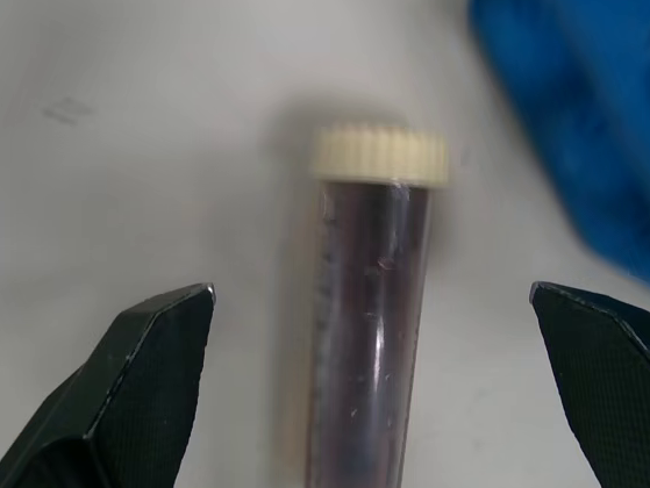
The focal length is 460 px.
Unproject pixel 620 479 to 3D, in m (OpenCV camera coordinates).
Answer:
(0.046, 0.037, 0.069)

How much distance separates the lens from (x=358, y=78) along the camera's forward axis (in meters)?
0.12

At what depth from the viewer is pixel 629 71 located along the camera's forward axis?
0.292 ft

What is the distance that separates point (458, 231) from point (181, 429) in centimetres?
8.3

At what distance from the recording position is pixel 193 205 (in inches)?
4.79

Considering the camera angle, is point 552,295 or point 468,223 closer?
point 552,295

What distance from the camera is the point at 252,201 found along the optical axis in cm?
12.2

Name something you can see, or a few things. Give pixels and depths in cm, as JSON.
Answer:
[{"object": "maroon tube", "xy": [371, 339], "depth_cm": 10.8}]

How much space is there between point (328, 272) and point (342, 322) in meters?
0.01

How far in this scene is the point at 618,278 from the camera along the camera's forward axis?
0.407 feet

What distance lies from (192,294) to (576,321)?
0.07 m

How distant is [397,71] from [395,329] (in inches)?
2.60

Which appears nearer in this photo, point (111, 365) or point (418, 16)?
point (111, 365)

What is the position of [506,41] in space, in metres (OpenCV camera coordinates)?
(0.044, -0.049, 0.111)

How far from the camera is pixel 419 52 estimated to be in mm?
120

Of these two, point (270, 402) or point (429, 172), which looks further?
point (270, 402)

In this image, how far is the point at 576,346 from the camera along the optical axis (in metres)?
0.08

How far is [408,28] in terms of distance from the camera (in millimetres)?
119
